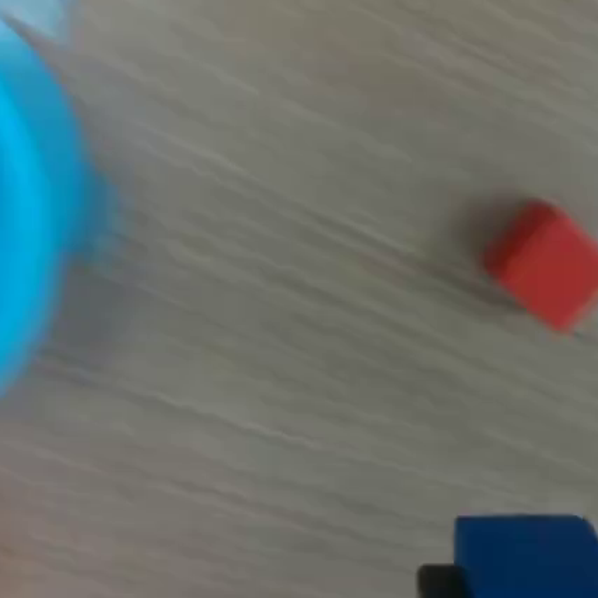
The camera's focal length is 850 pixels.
> For a person facing the camera, which one is on their left, the red cube at pixel (546, 262) or the light blue cup?
the red cube
> If the light blue cup were slid sideways to the farther side edge of the photo, which edge would it reach, left or right?
right
> Suppose two grippers wait at opposite side edges of the image. Which one, right or left, has the shorter reach to the red cube at pixel (546, 262)?
right
